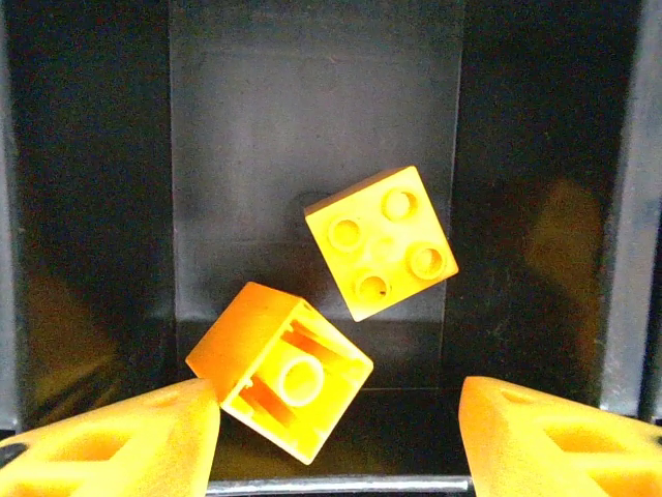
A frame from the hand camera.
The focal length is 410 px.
Looking through the camera, the spot at (465, 477) is about 12 centimetres away.
Along the camera's viewing axis, the spot at (613, 425) is 7 centimetres out.
The estimated depth of the spot at (614, 307) from the camera is 8 centimetres.
The camera sees the spot at (299, 271) at a depth of 14 centimetres.
Looking through the camera, the spot at (57, 304) is about 8 centimetres away.
The z-distance from the camera to the spot at (283, 327) is 10 centimetres.
In camera coordinates, the spot at (495, 287) has a depth of 12 centimetres.
